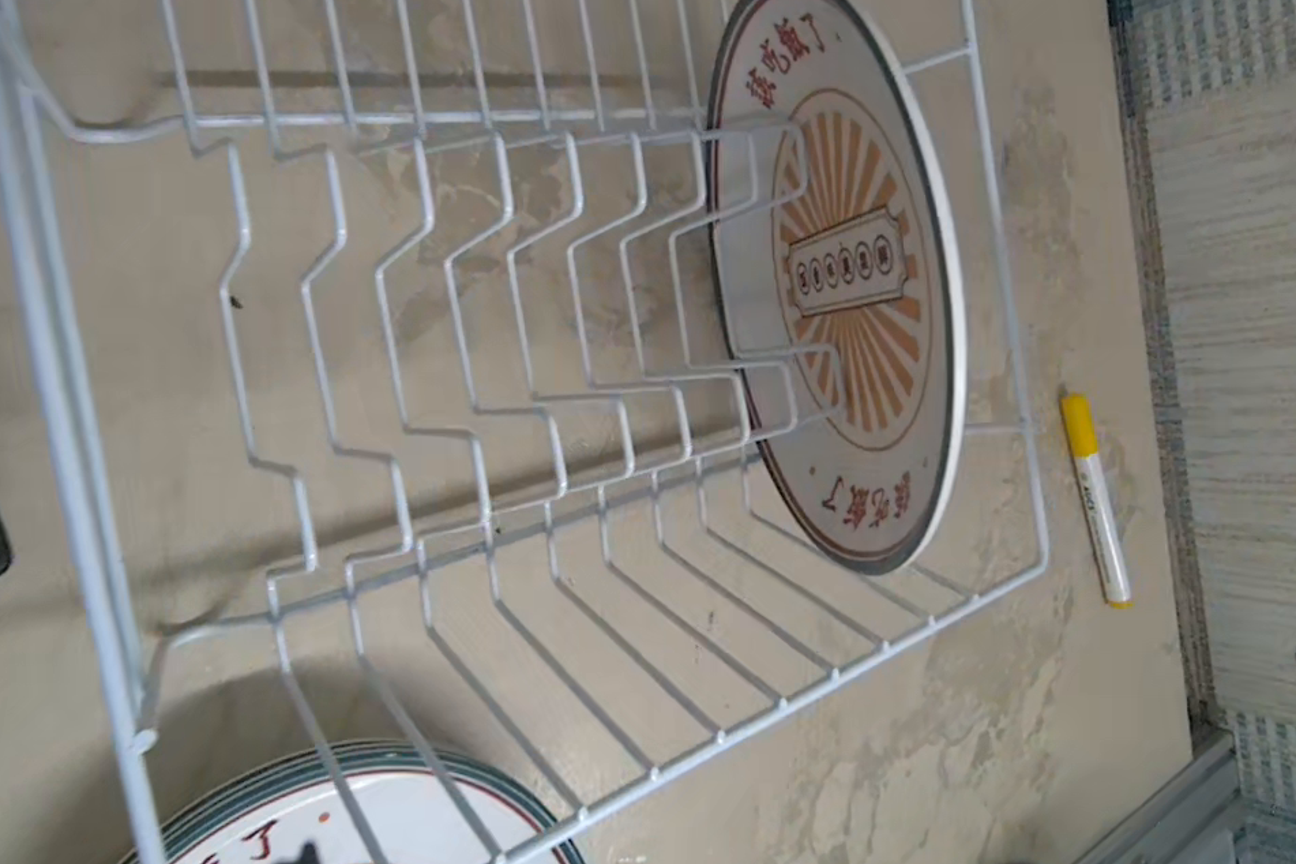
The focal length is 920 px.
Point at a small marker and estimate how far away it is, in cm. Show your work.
Pixel: (1093, 499)
Opposite edges: (1071, 392), (1120, 606)
Span in the image = sqrt((1120 - 1071)^2 + (606 - 392)^2) = 220 px
Actual span: about 13.9 cm
Distance = focal length * actual span / span in the image = 920 * 13.9 / 220 = 58.1 cm
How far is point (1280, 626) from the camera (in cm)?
66.4
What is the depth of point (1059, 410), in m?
0.586
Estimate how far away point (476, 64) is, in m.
0.361
